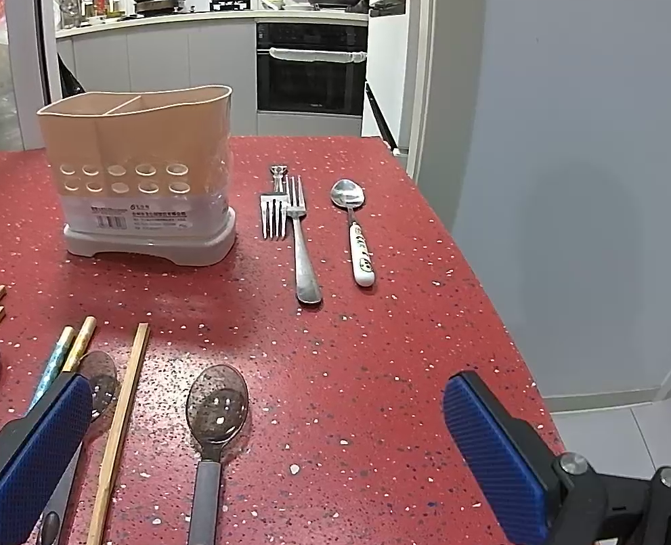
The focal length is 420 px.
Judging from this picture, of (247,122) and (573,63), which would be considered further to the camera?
(247,122)

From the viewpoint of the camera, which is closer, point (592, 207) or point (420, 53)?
point (420, 53)

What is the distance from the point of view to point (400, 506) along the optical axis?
0.17 meters

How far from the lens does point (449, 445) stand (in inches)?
8.03

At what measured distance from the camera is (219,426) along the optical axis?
18.9cm

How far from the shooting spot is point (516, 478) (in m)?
0.07

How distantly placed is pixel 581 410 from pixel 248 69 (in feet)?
6.29

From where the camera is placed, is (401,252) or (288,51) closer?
(401,252)

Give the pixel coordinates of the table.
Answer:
(412, 404)

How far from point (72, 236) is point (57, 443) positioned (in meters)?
0.29

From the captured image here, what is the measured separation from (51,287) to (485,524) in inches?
13.23

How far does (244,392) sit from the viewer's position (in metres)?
0.21

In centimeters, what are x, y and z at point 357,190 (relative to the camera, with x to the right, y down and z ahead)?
(2.5, -8.8, 44.4)

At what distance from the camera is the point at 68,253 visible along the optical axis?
0.32 meters

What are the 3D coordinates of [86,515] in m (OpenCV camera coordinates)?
(-0.108, 0.115, 0.142)

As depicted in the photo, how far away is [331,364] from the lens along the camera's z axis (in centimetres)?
24.6

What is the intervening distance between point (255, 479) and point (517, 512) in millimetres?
140

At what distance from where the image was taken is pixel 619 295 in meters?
0.67

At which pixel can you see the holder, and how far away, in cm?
(141, 173), 27.3 cm
